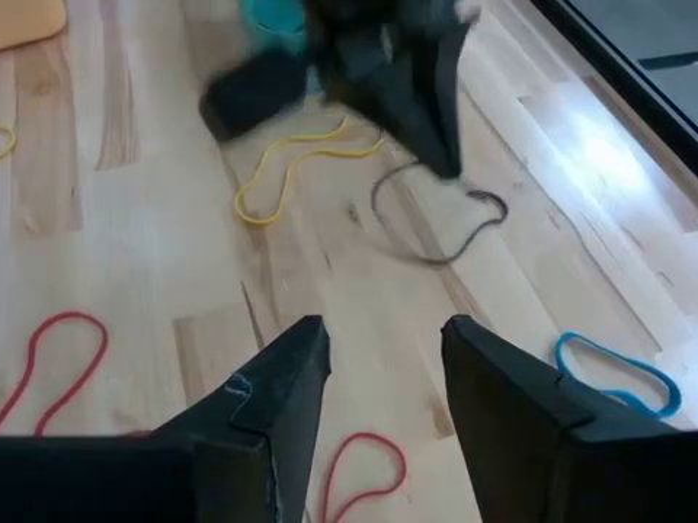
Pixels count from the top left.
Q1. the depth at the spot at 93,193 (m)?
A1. 0.316 meters

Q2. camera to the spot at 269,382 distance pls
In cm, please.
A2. 7.2 centimeters

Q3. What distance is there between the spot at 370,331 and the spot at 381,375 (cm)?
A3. 2.7 centimeters

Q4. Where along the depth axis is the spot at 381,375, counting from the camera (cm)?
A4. 26.6 centimeters

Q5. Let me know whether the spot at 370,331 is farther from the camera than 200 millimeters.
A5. yes

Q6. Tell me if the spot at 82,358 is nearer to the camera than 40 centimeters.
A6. yes

